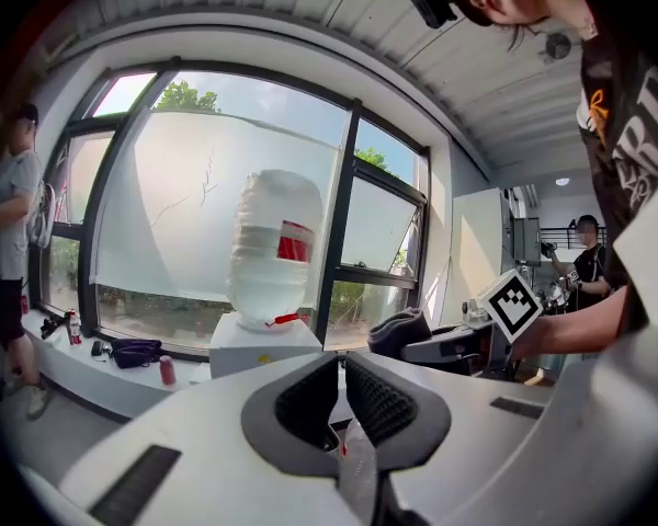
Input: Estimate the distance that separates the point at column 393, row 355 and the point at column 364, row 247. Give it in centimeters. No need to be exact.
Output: 111 centimeters
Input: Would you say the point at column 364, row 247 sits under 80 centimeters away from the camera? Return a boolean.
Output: False
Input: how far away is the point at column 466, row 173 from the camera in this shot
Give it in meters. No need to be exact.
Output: 1.37 meters
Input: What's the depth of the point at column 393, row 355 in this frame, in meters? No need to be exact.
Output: 0.19 meters
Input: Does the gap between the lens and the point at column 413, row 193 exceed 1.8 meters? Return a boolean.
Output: False
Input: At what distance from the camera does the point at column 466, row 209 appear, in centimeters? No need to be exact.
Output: 108 centimeters
